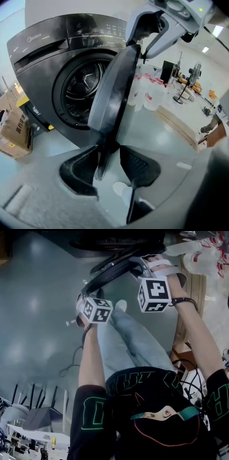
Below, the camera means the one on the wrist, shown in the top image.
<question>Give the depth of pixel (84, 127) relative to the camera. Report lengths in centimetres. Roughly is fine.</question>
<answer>42 cm</answer>
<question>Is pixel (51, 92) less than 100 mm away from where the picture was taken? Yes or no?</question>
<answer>no</answer>
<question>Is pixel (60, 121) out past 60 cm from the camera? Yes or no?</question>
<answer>no</answer>
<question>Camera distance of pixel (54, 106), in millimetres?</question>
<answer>226 mm</answer>
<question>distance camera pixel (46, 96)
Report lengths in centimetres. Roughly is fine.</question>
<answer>18 cm</answer>
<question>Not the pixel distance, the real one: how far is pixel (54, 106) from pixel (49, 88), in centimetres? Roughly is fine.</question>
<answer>9 cm</answer>
